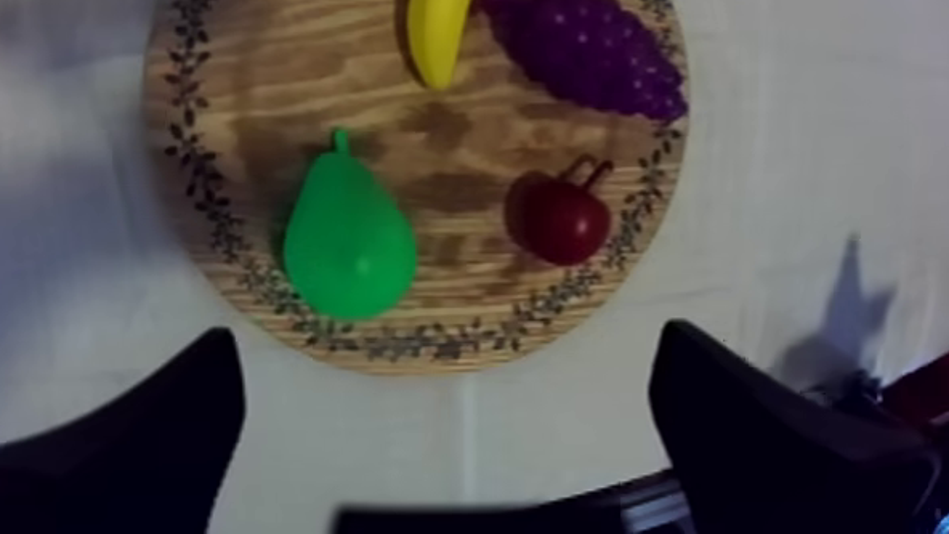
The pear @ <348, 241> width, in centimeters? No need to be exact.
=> 7 centimeters.
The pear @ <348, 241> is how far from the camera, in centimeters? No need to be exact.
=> 30 centimeters.
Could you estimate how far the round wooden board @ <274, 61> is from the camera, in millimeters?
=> 324 millimeters.
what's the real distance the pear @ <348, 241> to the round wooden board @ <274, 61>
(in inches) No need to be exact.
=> 4 inches.
